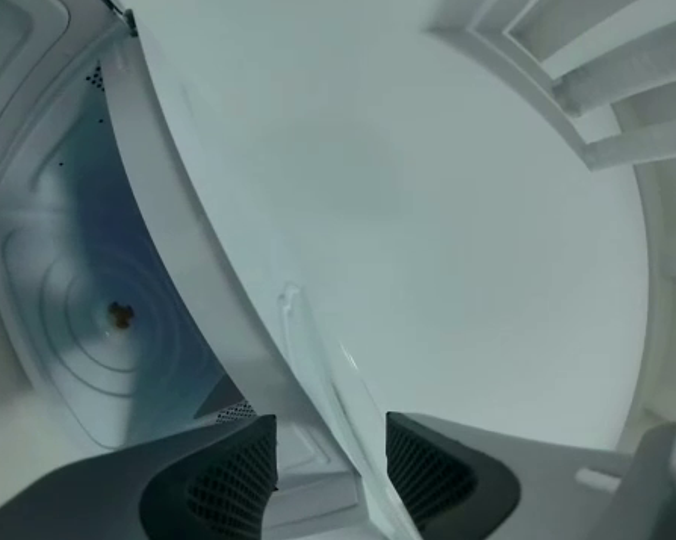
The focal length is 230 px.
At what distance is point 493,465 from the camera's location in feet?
0.129

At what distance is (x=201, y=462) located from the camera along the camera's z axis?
0.148ft

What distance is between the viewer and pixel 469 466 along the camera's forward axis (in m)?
0.041

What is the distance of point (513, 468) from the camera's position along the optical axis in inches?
1.41

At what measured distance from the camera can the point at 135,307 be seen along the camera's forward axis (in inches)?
9.68

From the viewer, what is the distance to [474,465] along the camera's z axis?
1.62 inches

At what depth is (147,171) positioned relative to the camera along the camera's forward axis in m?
0.089
